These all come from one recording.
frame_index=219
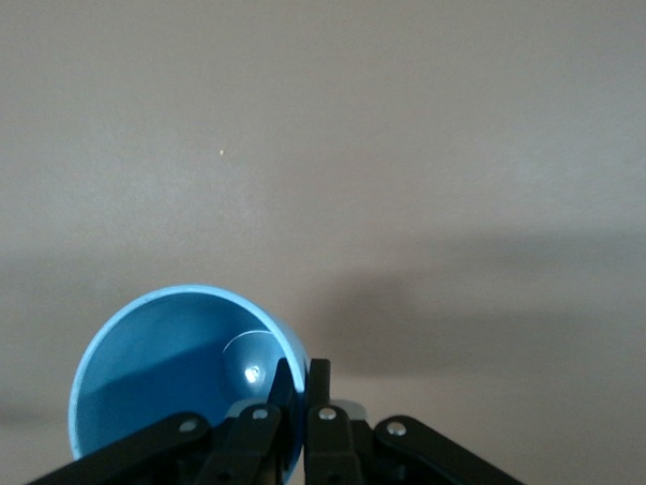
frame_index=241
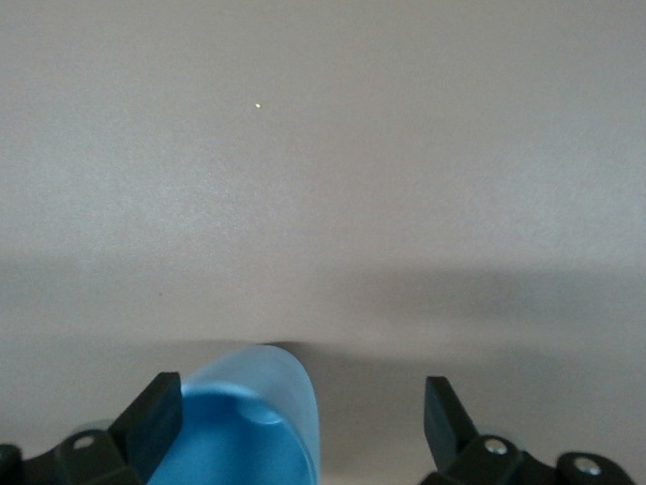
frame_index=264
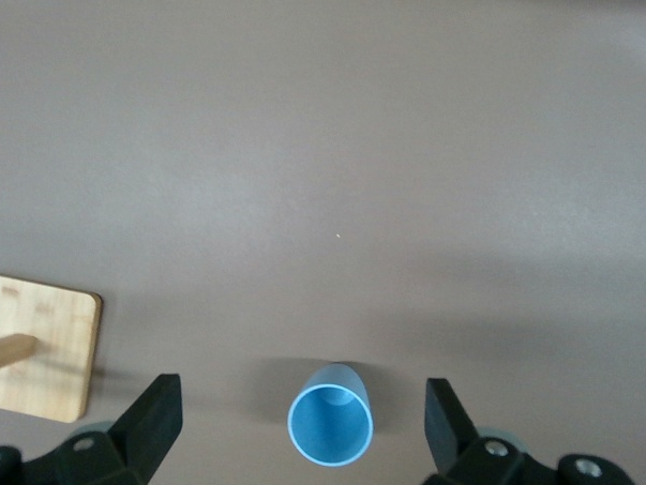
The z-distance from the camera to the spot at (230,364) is 0.500 meters.
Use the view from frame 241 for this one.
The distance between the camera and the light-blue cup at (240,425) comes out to 0.249 meters.
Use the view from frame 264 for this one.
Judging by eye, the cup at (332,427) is 0.450 meters from the camera.
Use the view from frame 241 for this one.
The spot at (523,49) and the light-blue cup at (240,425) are 0.291 meters apart.
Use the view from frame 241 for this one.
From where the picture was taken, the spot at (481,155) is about 0.258 meters away.
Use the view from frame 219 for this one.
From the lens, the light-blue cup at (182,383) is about 0.196 meters away.
